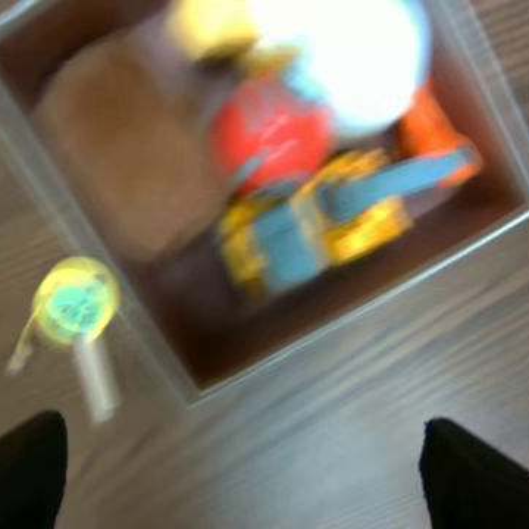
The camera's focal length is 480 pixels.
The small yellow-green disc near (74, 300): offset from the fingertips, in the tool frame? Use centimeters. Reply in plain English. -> In the gripper's frame, the offset from the fingertips to the small yellow-green disc near (74, 300) is 11.2 cm left, 8.4 cm down and 19.6 cm forward.
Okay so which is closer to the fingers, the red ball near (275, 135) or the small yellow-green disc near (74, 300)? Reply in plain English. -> If you compare the red ball near (275, 135) and the small yellow-green disc near (74, 300), the one nearest the gripper jaws is the red ball.
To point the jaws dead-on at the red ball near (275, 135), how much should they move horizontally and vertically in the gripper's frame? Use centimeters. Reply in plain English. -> Aligning the claw with the red ball near (275, 135) in the tool frame takes 1.3 cm right and 3.0 cm up.
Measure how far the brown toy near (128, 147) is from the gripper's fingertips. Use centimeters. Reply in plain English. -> Right now, the brown toy near (128, 147) is 16.0 cm from the gripper tips.
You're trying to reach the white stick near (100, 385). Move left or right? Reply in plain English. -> The white stick near (100, 385) is positioned to the gripper's left.
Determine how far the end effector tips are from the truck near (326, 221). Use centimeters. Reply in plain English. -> From the end effector fingertips to the truck near (326, 221) it is 16.0 cm.
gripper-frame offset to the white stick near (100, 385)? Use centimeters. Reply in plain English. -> Using the gripper's own axes, the move from the fingertips to the white stick near (100, 385) is 10.2 cm left, 14.6 cm down and 18.8 cm forward.
